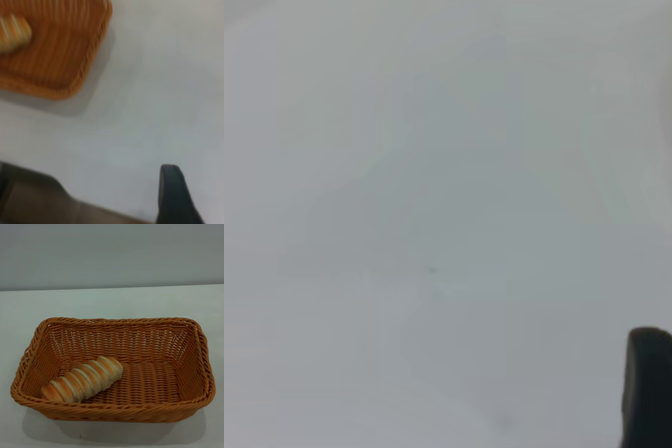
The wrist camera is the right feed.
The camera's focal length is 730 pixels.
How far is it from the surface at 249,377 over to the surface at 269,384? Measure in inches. 0.7 inches.
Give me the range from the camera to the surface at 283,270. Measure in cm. 59.9 centimetres.
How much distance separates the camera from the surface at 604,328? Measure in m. 0.527 metres.
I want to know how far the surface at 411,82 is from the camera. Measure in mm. 628 millimetres.
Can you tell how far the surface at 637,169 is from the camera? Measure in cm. 55.9 centimetres.
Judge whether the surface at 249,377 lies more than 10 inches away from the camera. Yep.
